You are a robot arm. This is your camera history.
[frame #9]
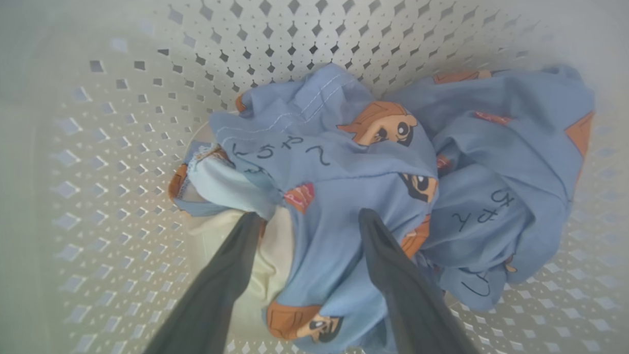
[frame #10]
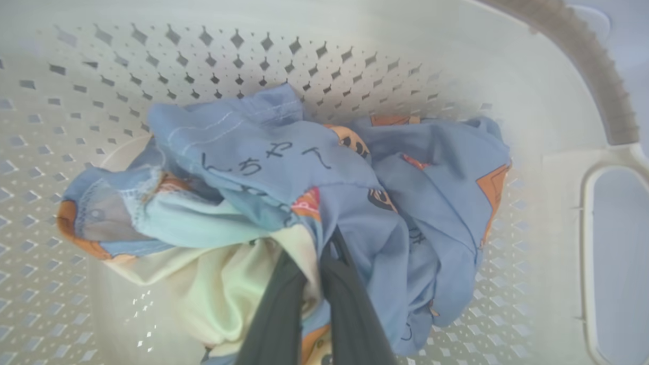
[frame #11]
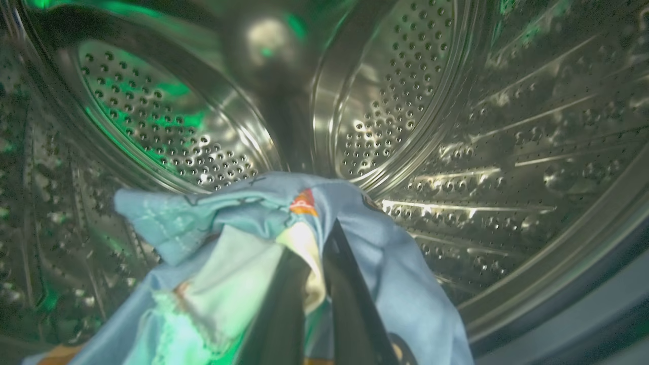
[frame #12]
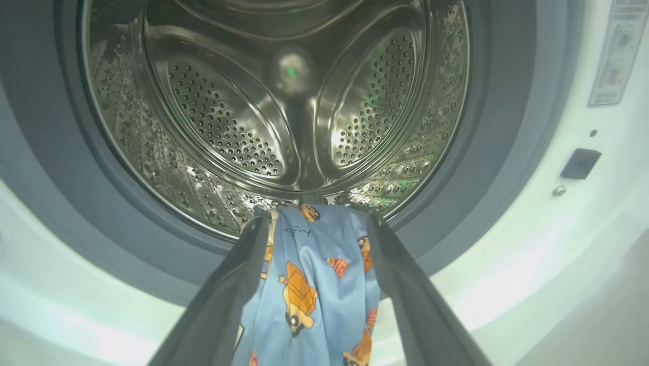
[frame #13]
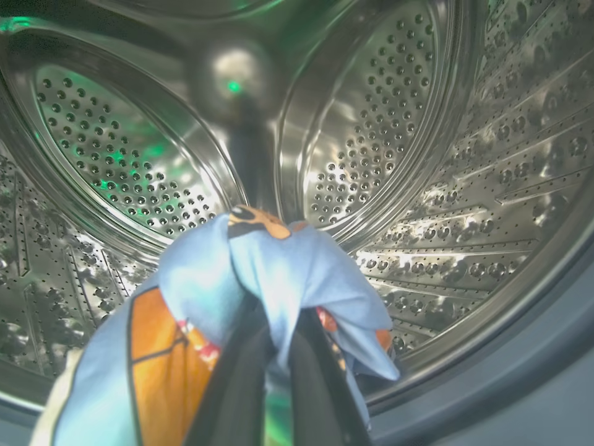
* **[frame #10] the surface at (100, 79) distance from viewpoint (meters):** 0.119
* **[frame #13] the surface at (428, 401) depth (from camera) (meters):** 0.144
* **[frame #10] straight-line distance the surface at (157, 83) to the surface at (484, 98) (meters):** 0.176
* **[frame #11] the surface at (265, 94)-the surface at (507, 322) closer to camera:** surface at (507, 322)
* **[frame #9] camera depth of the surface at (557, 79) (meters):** 0.137
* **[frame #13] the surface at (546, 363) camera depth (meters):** 0.121
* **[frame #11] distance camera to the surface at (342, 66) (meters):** 0.307
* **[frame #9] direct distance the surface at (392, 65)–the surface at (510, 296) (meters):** 0.200
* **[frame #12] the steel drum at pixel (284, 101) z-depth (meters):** 0.463
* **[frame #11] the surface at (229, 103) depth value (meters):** 0.323
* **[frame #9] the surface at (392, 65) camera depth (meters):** 0.174
